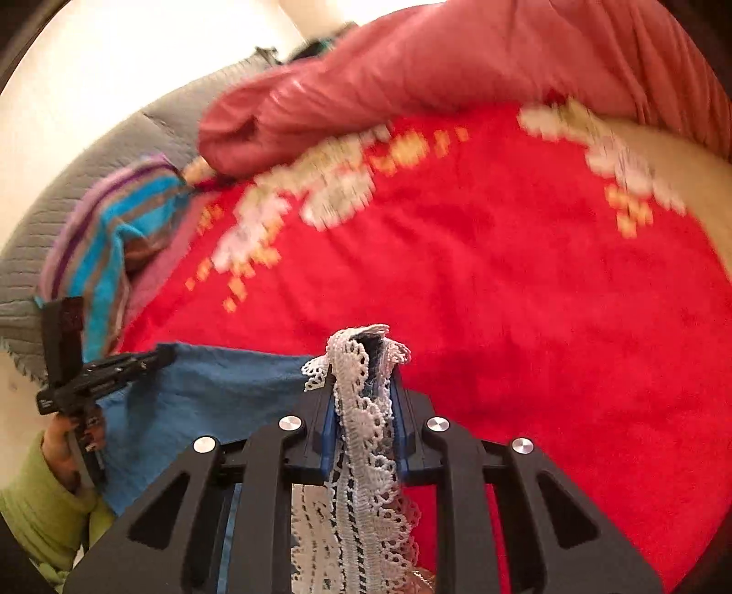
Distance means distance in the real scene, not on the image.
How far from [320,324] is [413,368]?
0.312ft

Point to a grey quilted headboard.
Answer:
[88,179]

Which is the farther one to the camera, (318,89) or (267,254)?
(318,89)

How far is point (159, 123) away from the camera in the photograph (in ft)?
2.60

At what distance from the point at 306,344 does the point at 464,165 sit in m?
0.25

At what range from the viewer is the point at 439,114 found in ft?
1.24

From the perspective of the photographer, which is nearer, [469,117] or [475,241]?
[475,241]

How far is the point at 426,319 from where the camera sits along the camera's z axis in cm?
18.3

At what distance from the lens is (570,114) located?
0.24 metres

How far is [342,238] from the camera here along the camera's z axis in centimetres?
29.9

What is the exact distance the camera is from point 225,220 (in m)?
0.55

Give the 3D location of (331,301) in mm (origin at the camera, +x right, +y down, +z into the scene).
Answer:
(-27, 0, 243)

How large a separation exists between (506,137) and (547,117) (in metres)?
0.09

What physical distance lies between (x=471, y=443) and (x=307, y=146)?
0.63 meters

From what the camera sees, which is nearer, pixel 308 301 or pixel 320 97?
pixel 308 301

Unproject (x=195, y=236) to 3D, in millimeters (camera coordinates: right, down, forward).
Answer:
(-447, -173, 639)

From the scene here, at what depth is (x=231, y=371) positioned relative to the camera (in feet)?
0.70

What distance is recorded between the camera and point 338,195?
1.171 ft

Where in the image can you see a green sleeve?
(37,498)
